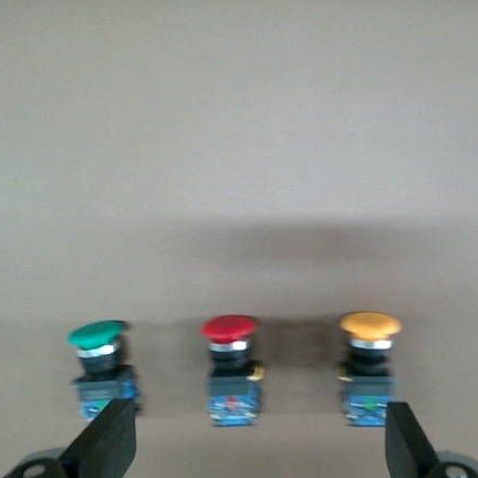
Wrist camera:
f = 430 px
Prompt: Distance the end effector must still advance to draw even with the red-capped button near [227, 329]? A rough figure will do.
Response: About 15 centimeters.

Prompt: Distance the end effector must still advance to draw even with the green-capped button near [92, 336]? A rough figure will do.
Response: About 15 centimeters.

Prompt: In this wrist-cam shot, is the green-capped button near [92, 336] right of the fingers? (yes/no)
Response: No.

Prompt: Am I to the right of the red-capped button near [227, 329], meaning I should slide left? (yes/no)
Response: Yes.

